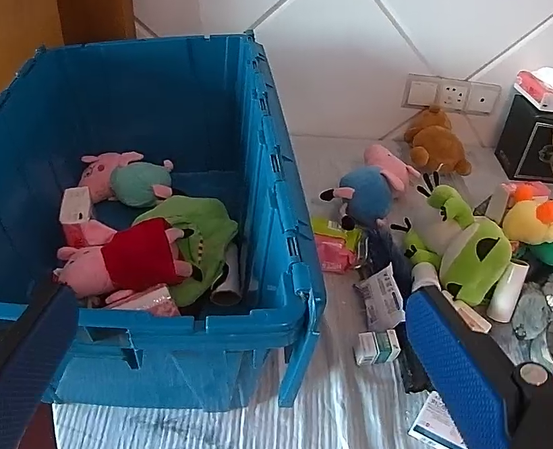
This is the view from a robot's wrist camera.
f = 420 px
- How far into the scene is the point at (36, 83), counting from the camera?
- The point at (36, 83) is at a depth of 58 cm.
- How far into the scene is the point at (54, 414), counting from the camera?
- The point at (54, 414) is at a depth of 48 cm.
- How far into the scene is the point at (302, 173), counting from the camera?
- The point at (302, 173) is at a depth of 89 cm.
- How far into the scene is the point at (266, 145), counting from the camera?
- The point at (266, 145) is at a depth of 44 cm.
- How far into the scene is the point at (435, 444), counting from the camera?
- The point at (435, 444) is at a depth of 49 cm.
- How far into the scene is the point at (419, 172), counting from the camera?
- The point at (419, 172) is at a depth of 80 cm.
